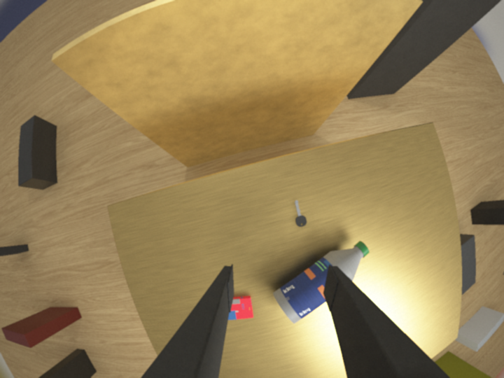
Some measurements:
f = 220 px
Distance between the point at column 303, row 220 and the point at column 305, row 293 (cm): 13.3 cm
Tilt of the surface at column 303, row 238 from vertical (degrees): 90°
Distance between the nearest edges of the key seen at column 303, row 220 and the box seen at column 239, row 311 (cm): 15.8 cm
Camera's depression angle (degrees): 84°
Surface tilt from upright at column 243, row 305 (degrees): 90°
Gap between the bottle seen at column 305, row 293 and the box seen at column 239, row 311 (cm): 4.3 cm
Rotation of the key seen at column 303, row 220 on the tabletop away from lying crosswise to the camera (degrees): 77°
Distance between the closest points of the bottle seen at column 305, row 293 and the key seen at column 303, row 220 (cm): 6.7 cm
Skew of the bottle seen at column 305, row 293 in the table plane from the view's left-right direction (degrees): 35°
